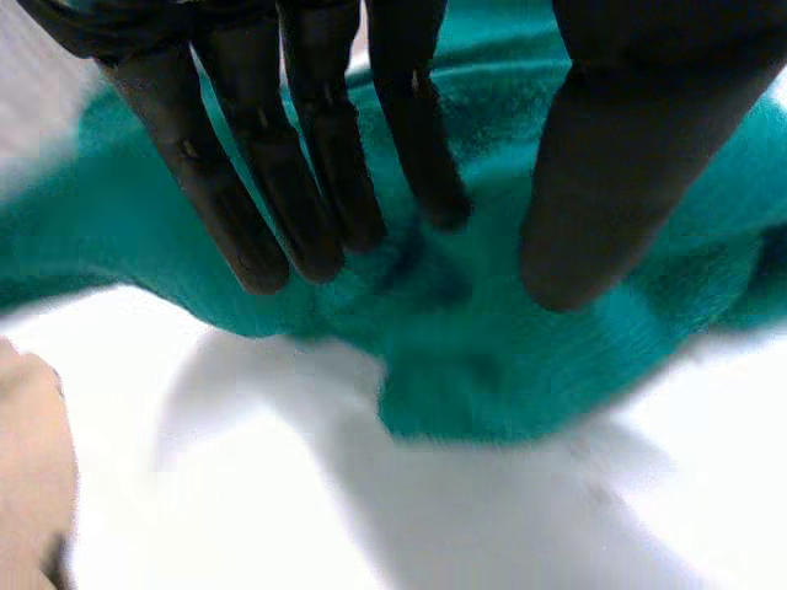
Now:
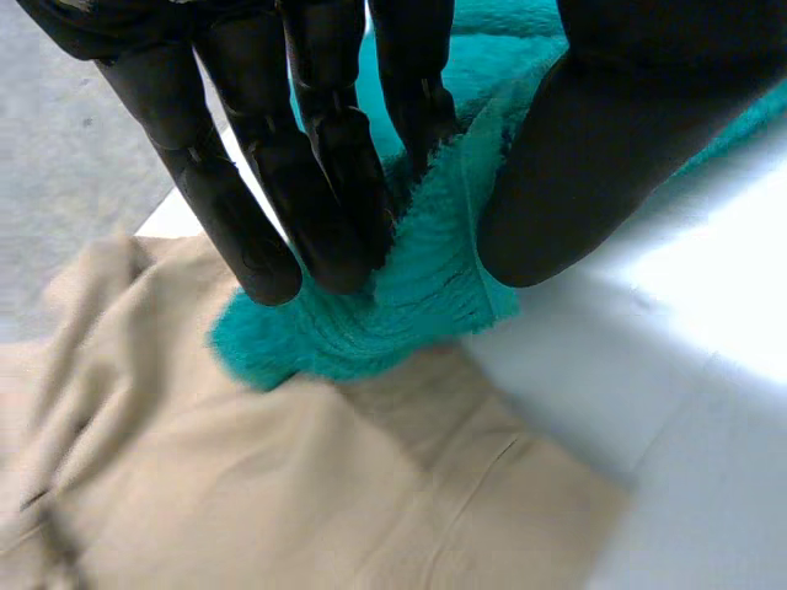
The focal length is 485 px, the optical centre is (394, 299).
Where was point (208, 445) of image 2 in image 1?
out of view
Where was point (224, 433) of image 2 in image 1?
out of view
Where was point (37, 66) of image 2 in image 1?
out of view
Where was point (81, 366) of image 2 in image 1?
out of view
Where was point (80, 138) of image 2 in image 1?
out of view
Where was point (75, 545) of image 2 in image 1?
out of view
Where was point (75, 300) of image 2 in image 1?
out of view
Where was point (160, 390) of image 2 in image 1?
out of view
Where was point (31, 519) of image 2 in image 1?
out of view
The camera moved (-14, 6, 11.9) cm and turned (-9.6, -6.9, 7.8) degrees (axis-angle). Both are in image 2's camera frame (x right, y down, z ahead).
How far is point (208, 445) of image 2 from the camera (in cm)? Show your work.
Same point in image 1: out of view, so can't triangulate
Estimated depth ≈ 19.6 cm
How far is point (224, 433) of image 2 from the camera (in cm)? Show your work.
Same point in image 1: out of view, so can't triangulate
Estimated depth ≈ 19.2 cm
